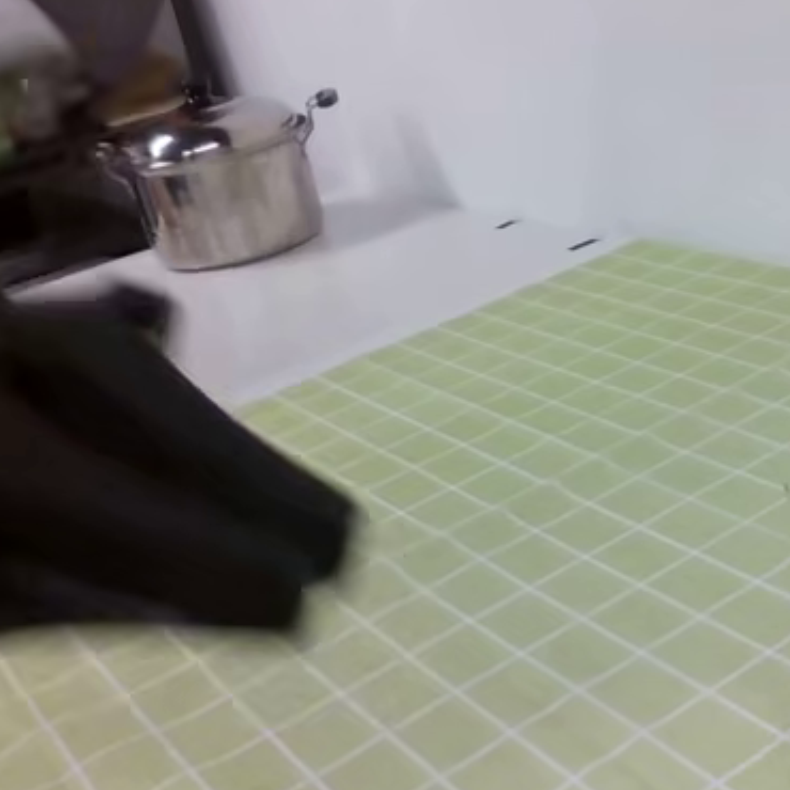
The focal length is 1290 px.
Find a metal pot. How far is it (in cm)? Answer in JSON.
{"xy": [220, 174], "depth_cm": 139.7}
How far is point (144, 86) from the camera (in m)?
2.061
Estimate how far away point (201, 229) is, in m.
1.422
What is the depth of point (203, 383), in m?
1.083
